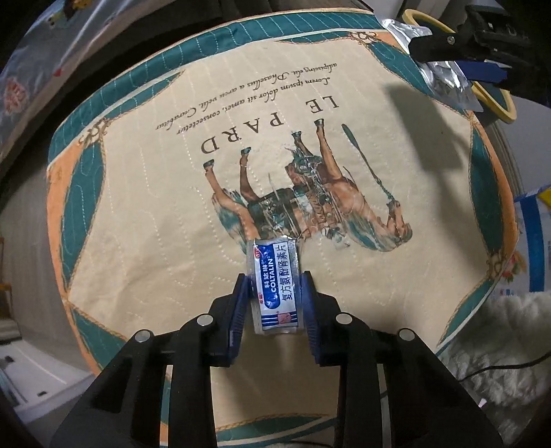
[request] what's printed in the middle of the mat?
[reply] A horse and rider picture with lettering, upside down in this view.
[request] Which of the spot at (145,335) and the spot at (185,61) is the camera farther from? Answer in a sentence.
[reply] The spot at (185,61) lies farther out.
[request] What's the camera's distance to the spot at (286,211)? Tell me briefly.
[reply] 13.3 cm or so.
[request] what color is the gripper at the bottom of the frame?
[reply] black
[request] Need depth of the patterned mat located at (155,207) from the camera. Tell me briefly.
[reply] Roughly 13.1 cm.
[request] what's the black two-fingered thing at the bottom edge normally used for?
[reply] gripping and picking up objects
